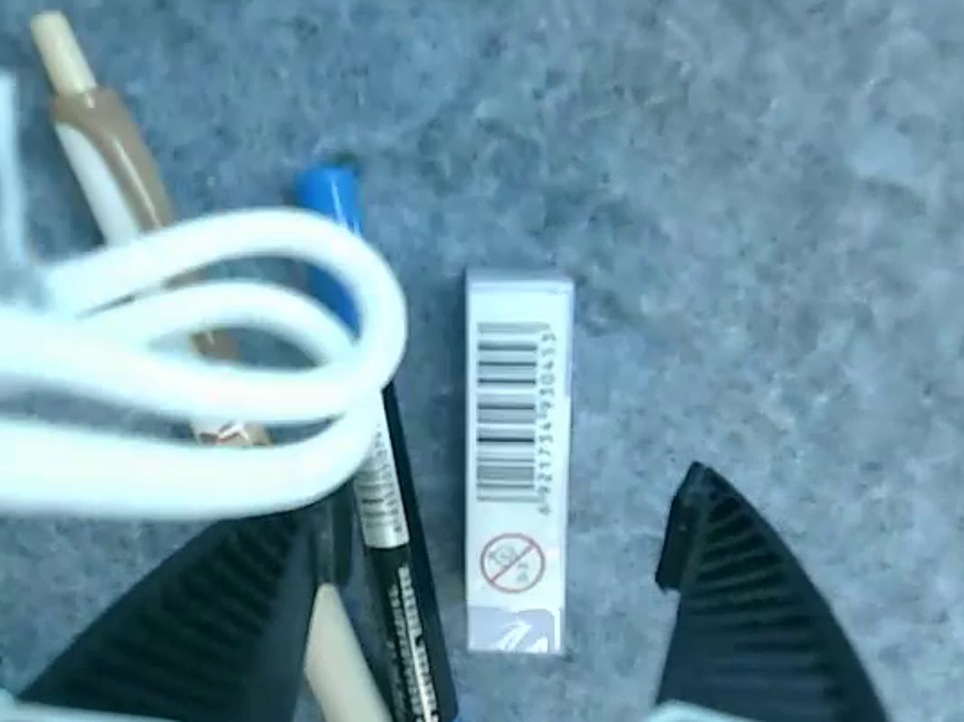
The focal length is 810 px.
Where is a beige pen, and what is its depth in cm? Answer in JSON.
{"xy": [112, 160], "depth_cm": 12.4}
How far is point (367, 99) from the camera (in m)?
0.128
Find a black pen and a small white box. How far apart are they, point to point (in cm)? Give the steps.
Black pen: pixel (404, 611), depth ~ 13.7 cm
Small white box: pixel (519, 431), depth ~ 12.4 cm
Gap across the image ~ 3.7 cm
Depth gap = 13.7 - 12.4 = 1.3 cm
Total distance = sqrt(gap across the image**2 + depth gap**2) = sqrt(3.7**2 + 1.3**2) = 3.9 cm
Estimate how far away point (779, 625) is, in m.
0.091
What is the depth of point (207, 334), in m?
0.128
